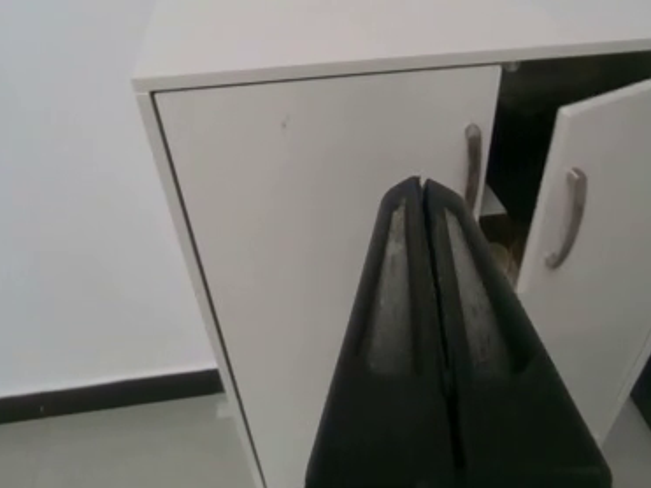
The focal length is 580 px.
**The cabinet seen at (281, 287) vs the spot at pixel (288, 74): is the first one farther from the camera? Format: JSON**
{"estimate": true}

